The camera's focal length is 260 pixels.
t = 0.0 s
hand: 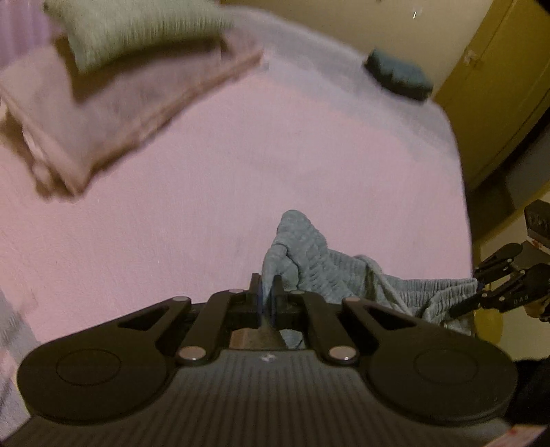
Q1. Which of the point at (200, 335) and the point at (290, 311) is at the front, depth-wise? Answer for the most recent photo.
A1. point at (200, 335)

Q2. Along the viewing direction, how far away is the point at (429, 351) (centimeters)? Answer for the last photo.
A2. 5.6

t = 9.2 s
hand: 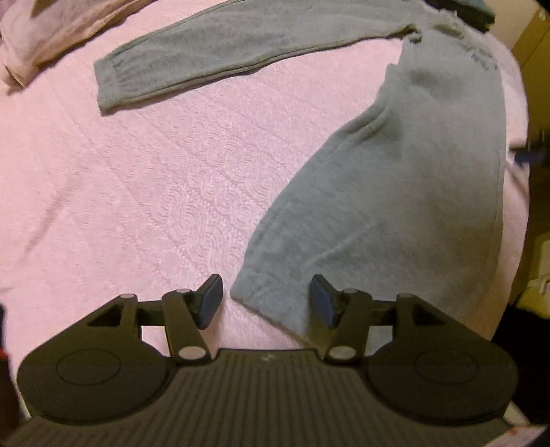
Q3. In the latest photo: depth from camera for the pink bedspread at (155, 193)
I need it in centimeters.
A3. 19.4

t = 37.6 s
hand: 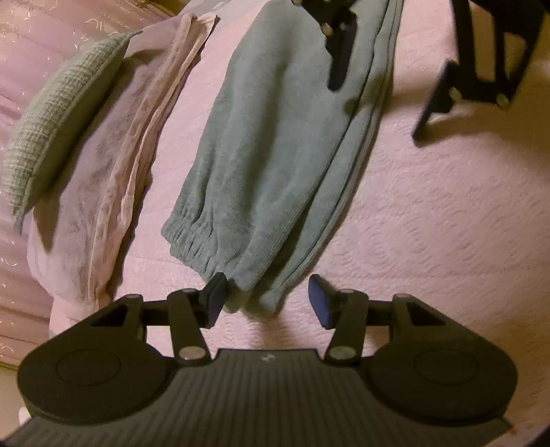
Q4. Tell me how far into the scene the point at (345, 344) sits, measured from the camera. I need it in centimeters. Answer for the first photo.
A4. 6.6

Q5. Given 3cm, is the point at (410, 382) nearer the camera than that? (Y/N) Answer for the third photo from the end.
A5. N

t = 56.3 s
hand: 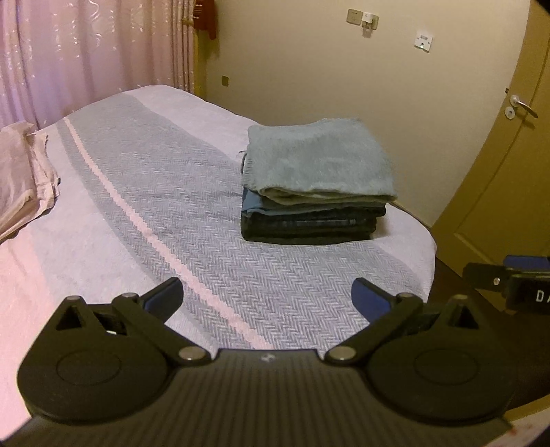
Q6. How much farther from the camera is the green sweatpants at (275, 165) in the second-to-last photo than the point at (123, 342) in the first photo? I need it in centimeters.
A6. 11.6

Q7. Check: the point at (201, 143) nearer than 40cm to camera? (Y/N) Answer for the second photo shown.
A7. Y

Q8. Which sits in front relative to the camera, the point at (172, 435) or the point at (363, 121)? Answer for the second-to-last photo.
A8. point at (172, 435)

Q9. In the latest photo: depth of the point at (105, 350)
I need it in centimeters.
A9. 5.6

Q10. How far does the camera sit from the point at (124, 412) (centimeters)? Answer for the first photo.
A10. 3.6

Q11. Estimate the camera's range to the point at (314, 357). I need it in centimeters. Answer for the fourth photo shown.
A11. 6.4

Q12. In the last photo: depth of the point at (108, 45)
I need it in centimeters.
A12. 110.3

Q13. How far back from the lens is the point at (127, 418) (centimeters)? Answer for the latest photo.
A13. 3.7

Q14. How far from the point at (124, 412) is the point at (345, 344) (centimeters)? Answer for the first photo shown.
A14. 6.0

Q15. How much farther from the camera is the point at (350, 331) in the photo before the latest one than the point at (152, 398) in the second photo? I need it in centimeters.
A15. 2.8

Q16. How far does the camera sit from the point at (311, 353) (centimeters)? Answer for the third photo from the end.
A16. 6.7

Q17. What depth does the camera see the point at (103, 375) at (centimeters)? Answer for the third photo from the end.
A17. 4.8

